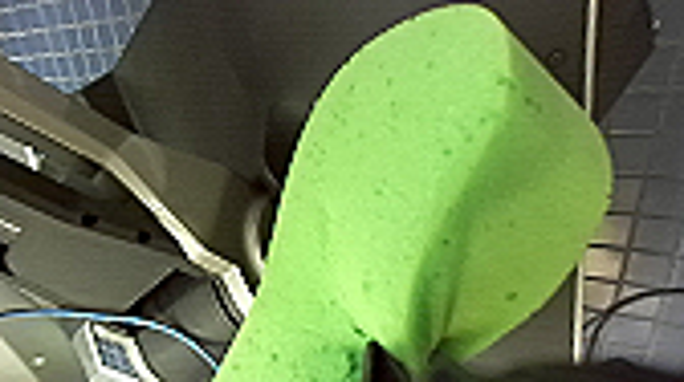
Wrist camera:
dist the surface at <278, 22> to the surface at <677, 87>? Answer in a sentence.
The straight-line distance between the surface at <278, 22> and the surface at <677, 87> is 45.3 centimeters.

Depth ordering question: the surface at <677, 87> in front of the surface at <213, 351> relative to the camera? Reply YES or NO.
NO

Distance of the surface at <111, 172> from the lens? Answer in a sentence.
The range from the camera to the surface at <111, 172> is 22.1 centimeters.

What depth does the camera see the surface at <107, 144> at? Answer in a sentence.
The z-distance from the camera to the surface at <107, 144> is 22.3 centimeters.

closest to cam between the surface at <278, 22> and the surface at <653, 119>? Answer in a sentence.
Comparing the surface at <278, 22> and the surface at <653, 119>, the smaller distance from the camera belongs to the surface at <278, 22>.

Work out how far the surface at <136, 347> is from the camera's viewpoint. Tell me briefly.
The scene depth at the surface at <136, 347> is 29.3 centimeters.

